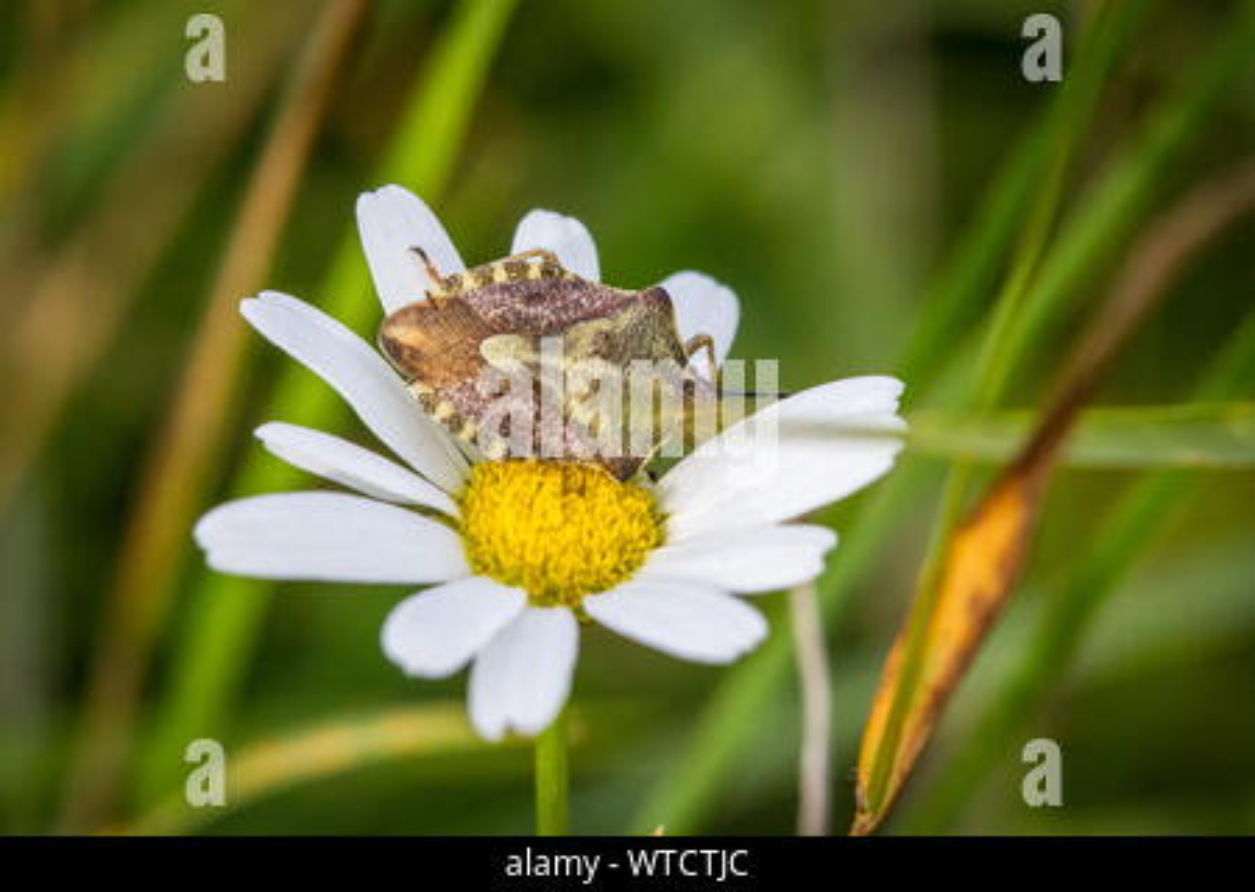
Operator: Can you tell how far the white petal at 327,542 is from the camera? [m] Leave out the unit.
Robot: 0.074
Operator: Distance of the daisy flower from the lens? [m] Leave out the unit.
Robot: 0.084
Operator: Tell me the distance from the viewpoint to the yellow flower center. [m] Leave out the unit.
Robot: 0.083
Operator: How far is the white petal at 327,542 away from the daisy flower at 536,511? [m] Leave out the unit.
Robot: 0.012
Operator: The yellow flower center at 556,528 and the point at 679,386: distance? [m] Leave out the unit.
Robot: 0.007
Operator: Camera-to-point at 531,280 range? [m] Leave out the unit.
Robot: 0.086
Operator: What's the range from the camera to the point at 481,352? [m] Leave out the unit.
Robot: 0.083
